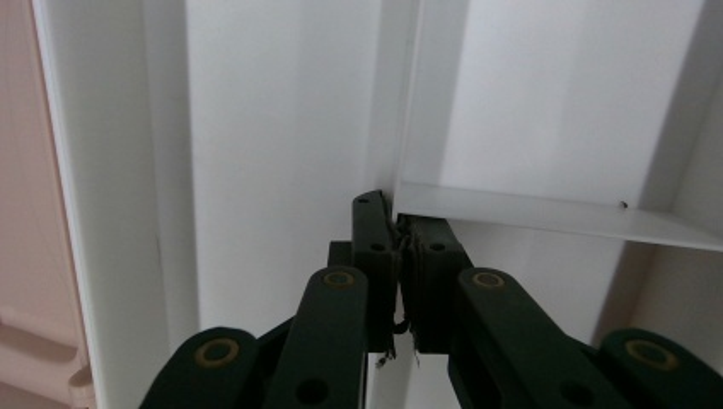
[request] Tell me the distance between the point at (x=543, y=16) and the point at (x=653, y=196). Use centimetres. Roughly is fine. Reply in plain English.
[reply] Estimated: 8 centimeters.
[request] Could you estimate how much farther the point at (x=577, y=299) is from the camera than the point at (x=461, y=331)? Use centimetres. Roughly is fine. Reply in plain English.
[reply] Roughly 9 centimeters.
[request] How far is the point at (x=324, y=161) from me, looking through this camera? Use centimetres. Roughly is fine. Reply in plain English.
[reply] Roughly 16 centimeters from the viewpoint.
